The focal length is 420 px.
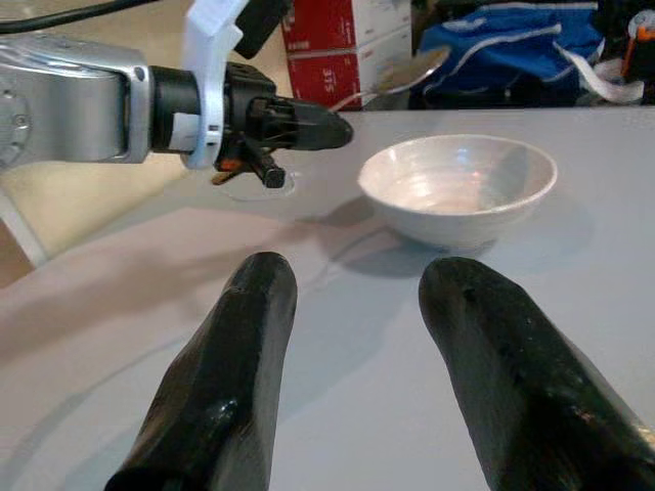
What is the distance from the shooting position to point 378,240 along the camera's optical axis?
0.37m

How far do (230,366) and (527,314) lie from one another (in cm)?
4.9

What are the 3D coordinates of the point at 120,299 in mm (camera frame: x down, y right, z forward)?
(49, -180, 360)

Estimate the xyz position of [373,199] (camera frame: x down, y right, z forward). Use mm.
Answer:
(-32, 35, 315)

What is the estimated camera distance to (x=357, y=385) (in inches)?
9.38

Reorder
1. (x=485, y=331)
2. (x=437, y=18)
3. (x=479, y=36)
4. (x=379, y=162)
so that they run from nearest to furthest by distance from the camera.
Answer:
1. (x=485, y=331)
2. (x=379, y=162)
3. (x=479, y=36)
4. (x=437, y=18)

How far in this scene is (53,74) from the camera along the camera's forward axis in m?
0.18

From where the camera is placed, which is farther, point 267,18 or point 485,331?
point 267,18

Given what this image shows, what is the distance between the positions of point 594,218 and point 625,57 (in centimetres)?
47.8

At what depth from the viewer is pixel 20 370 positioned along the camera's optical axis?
0.30m

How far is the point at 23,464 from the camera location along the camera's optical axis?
0.23 meters

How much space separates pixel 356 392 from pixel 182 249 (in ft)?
0.84

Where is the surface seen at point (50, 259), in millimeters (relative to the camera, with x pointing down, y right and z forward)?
(18, -304, 455)

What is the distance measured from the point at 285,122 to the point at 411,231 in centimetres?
12.5

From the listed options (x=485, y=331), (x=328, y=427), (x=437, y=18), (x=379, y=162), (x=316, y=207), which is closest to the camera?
(x=485, y=331)

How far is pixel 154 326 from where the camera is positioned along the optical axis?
0.32 m

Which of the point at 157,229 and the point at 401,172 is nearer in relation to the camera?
the point at 401,172

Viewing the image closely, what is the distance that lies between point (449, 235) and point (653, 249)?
14.6cm

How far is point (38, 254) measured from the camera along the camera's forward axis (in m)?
0.45

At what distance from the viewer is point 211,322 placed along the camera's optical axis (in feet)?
0.23

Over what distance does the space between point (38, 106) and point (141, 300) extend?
204mm

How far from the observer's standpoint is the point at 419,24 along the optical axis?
953mm

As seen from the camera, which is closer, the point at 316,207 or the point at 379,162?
the point at 379,162
